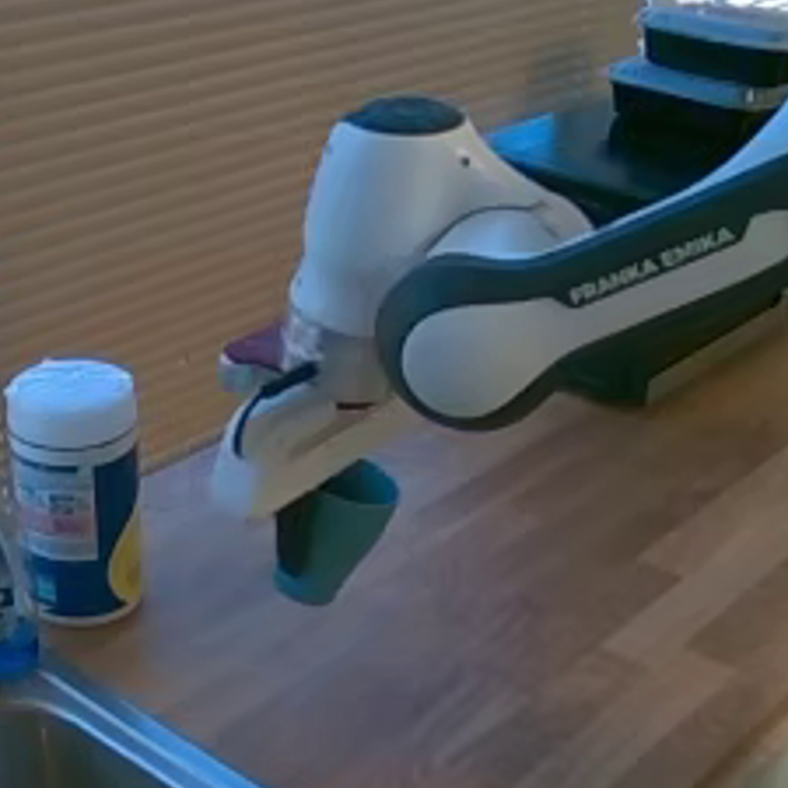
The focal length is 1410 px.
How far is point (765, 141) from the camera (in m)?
0.675
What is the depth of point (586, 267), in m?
0.695
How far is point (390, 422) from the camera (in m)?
0.974
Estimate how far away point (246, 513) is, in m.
0.883
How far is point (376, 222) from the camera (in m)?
0.801
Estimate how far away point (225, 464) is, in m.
0.873
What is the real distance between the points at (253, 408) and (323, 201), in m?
0.128
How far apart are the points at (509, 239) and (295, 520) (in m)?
0.275
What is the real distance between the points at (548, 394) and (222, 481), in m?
0.224
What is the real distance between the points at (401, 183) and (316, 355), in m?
0.121
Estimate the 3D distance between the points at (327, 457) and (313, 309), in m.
0.116
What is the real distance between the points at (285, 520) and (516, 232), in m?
0.284
